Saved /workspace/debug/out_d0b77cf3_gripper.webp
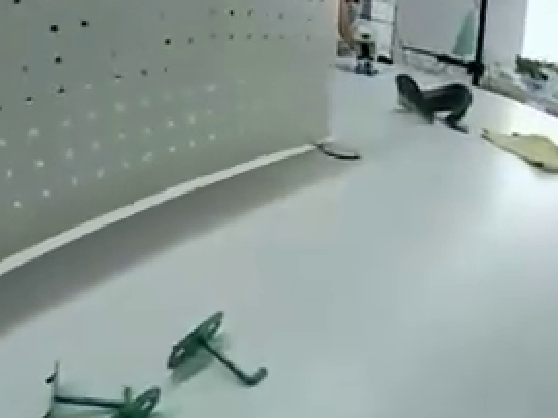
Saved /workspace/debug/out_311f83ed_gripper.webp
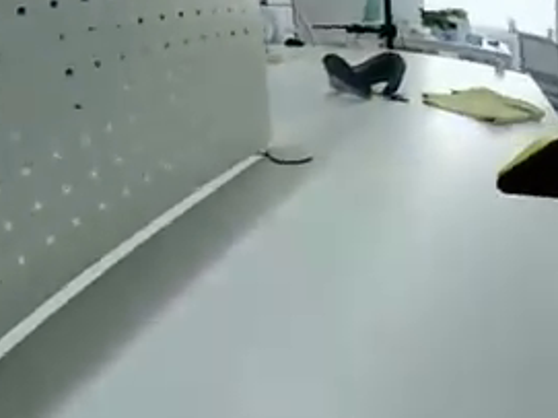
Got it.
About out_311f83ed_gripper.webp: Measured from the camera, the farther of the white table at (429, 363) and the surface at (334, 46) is the surface at (334, 46).
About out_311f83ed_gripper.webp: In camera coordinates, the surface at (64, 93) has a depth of 260 millimetres.
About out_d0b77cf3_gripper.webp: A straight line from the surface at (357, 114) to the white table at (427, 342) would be 624 millimetres long.
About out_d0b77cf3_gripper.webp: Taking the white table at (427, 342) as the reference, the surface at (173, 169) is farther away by 151 millimetres.
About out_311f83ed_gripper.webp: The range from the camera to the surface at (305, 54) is 1546 millimetres.
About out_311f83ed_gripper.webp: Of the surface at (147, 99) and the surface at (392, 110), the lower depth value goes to the surface at (147, 99).
